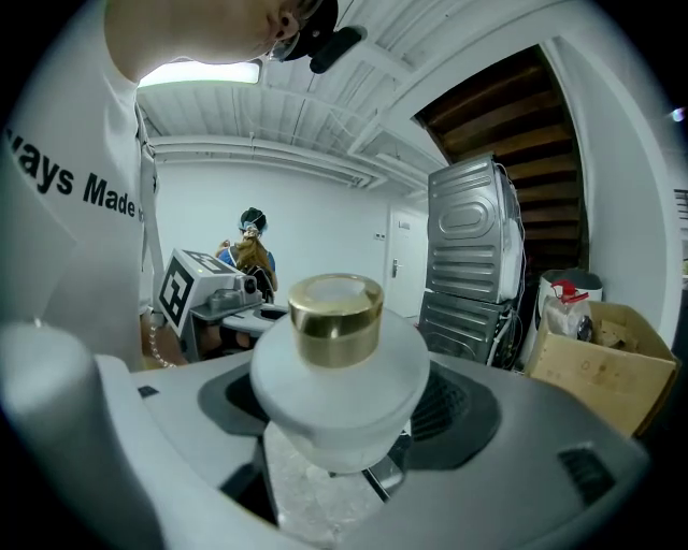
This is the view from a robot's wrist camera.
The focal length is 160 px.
When the point at (423, 305) and the point at (315, 258) are compared by camera distance, the farther is the point at (315, 258).
Of the point at (395, 227) and the point at (389, 138), the more remote from the camera is the point at (395, 227).
The point at (361, 243) sits 8.2 ft from the camera.
The point at (488, 190) has a depth from the camera of 2.2 ft.
The point at (425, 249) lies at roughly 10.2 ft from the camera.
